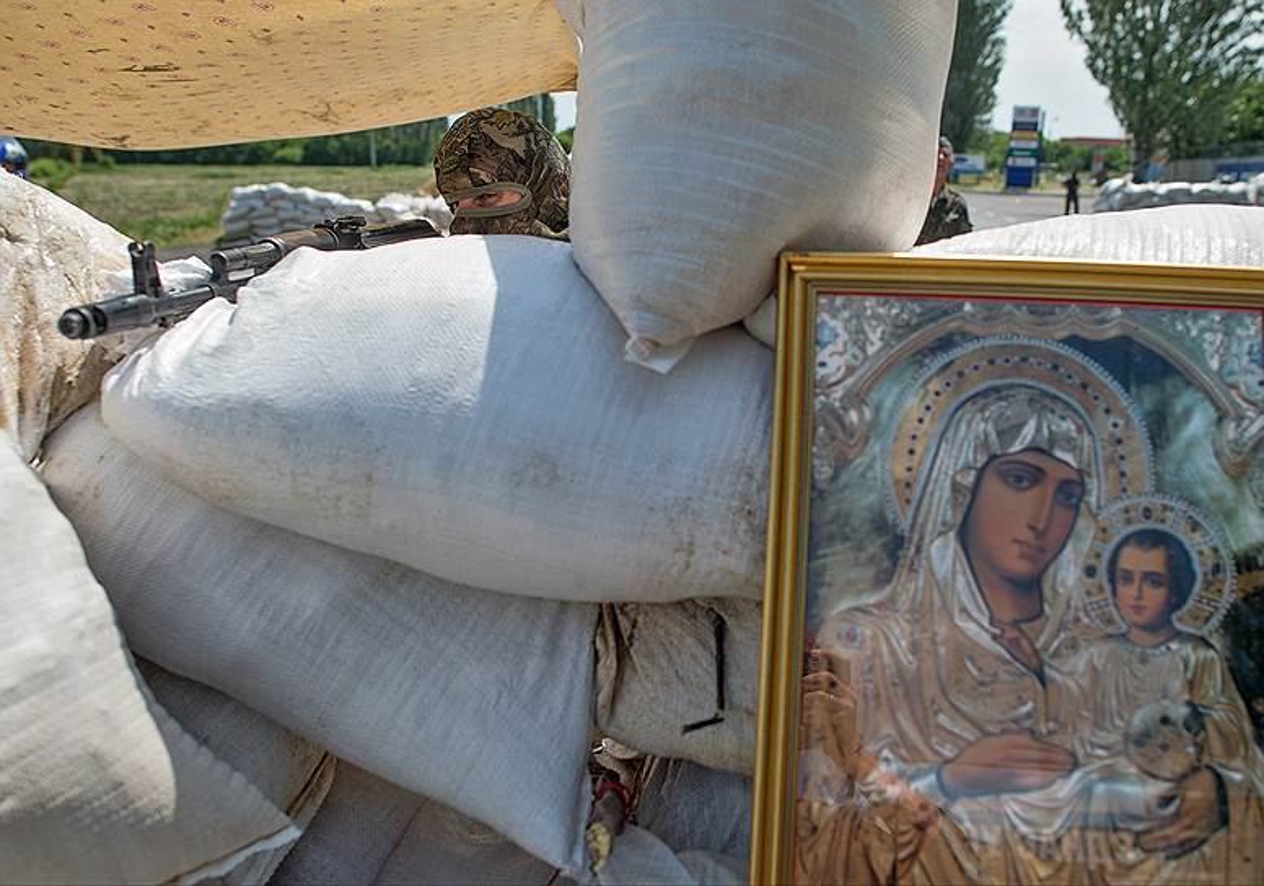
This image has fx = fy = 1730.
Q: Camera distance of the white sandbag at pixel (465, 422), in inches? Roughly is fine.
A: 67 inches
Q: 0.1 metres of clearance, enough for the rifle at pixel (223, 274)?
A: yes
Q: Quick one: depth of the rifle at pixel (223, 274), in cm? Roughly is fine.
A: 205 centimetres
